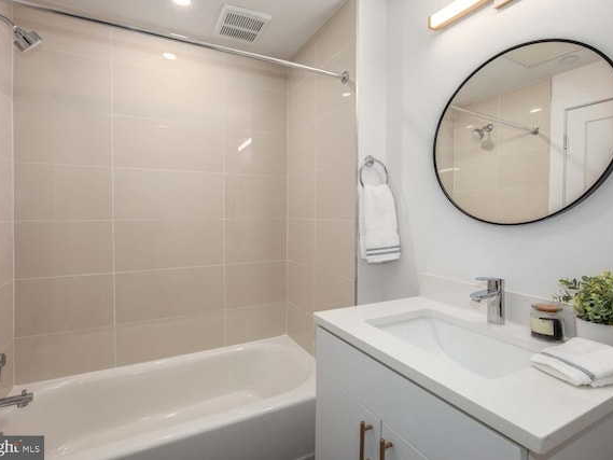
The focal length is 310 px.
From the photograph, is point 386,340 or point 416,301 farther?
point 416,301

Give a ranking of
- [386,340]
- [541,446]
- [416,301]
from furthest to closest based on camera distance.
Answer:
[416,301], [386,340], [541,446]

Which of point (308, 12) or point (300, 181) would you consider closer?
point (308, 12)

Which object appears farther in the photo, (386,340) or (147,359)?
(147,359)

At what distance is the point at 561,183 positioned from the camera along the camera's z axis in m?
0.90

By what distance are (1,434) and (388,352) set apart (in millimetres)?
1654

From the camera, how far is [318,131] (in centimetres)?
181

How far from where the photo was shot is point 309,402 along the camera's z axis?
143cm

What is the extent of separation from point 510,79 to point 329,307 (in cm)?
132

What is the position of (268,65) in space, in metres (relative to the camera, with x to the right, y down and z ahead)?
(-0.25, -1.12, 2.11)

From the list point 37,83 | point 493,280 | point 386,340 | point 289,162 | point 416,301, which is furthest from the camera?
point 289,162

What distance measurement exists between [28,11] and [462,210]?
2260mm

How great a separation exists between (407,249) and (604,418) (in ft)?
2.94

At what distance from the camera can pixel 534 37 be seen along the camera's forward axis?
3.17 feet

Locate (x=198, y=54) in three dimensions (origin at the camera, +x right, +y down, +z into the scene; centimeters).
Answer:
(-66, -108, 192)

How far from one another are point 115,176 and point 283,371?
4.99 ft

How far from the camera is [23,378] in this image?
5.31 feet

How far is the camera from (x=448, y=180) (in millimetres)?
1235

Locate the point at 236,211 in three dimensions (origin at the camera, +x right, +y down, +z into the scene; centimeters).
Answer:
(-46, -12, 206)

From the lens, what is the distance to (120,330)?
5.91 ft

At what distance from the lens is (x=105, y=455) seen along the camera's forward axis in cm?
109

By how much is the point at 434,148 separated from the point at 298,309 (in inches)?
52.0

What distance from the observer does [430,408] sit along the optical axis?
0.66m
